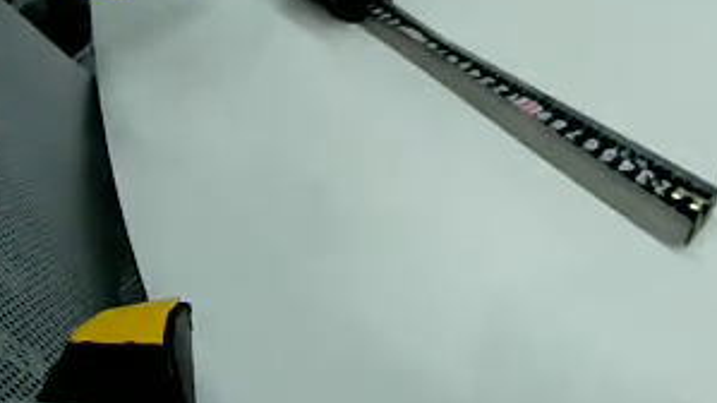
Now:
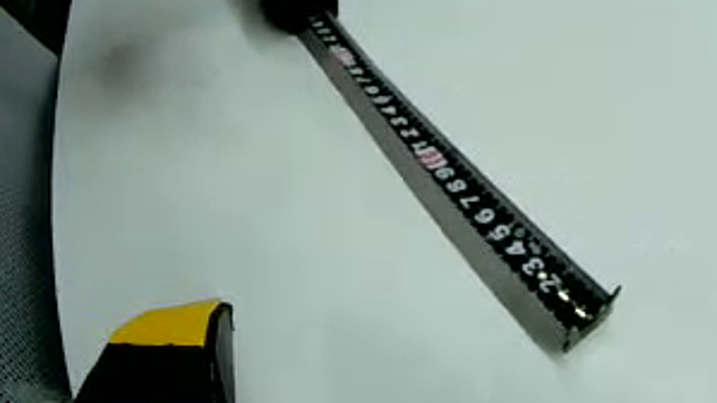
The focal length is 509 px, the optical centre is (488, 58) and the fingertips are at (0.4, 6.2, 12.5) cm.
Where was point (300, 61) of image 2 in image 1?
[366, 44]
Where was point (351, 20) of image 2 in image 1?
[408, 5]
